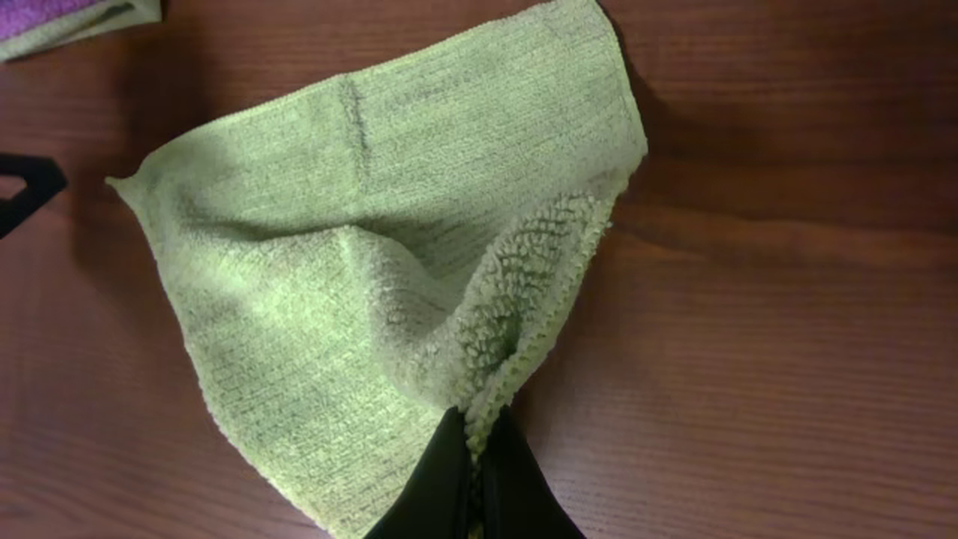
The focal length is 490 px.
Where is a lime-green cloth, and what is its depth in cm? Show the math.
Pixel: (374, 216)
Edges: (197, 368), (626, 181)
Apparent span = √((626 − 197)² + (368 − 181)²) = 468 px
True span ≈ 25.1 cm
Distance from the camera = focal length × true span / apparent span = 490 × 25.1 / 468 = 26.3 cm
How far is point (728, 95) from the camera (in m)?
0.230
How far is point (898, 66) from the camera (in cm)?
21.4
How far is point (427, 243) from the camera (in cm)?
25.5
